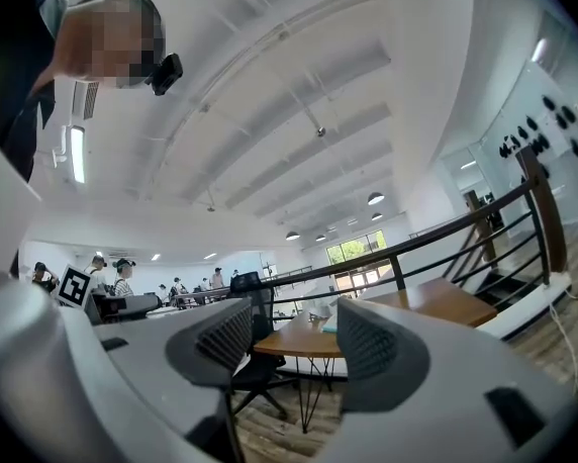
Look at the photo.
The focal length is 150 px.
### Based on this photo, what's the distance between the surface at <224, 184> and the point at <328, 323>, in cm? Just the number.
428

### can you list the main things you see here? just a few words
wooden table, black office chair, curved railing, pendant lights, people in caps, black and white marker

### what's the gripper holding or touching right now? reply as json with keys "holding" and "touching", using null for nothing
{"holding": null, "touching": null}

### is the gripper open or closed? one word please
open

